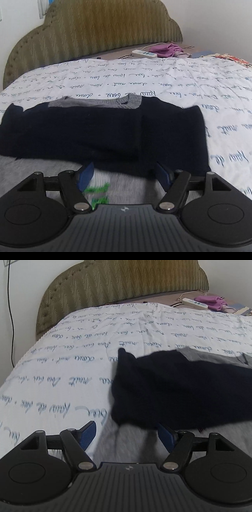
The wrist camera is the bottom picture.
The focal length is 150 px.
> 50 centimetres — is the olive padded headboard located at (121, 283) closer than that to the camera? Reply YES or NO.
NO
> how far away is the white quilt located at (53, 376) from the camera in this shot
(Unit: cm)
~27.4 centimetres
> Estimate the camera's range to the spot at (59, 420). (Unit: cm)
~19.9 centimetres
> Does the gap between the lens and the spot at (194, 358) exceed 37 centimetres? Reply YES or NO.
NO
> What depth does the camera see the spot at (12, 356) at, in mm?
~633 millimetres
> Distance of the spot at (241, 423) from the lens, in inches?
~6.3 inches
